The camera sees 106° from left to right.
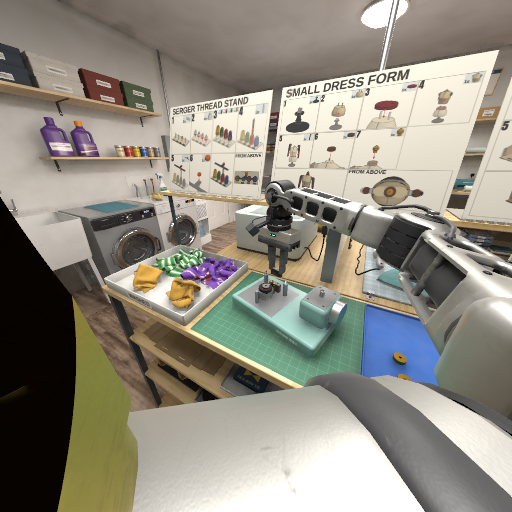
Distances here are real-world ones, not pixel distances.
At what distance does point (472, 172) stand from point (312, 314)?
13.047 ft

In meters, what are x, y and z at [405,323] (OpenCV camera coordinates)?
(0.410, 0.185, 0.529)

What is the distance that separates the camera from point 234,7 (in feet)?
5.45

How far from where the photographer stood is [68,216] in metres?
1.63

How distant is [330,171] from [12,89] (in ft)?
7.70

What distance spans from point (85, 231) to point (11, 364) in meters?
2.26

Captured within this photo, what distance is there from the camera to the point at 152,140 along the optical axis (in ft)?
8.12

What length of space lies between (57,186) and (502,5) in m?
4.25

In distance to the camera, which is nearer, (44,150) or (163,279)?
(163,279)

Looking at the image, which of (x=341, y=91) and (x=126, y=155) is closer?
(x=341, y=91)

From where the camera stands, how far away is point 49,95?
4.989 ft

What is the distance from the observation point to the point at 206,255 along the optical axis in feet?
2.87

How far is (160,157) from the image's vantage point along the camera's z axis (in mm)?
2369

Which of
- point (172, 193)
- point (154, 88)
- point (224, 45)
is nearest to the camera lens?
point (172, 193)

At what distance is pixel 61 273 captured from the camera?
1.96 metres

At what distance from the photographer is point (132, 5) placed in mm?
1632

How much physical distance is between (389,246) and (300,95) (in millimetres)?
473

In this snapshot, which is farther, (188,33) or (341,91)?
(188,33)

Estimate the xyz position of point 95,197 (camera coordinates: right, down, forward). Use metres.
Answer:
(-1.726, -0.629, 2.076)

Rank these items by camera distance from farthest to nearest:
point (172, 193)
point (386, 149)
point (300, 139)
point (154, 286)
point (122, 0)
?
point (122, 0), point (172, 193), point (154, 286), point (300, 139), point (386, 149)

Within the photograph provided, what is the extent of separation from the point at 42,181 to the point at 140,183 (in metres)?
0.89

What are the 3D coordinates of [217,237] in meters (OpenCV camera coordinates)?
(-0.702, -0.338, 3.522)

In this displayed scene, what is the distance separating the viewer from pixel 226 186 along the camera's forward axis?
664 mm
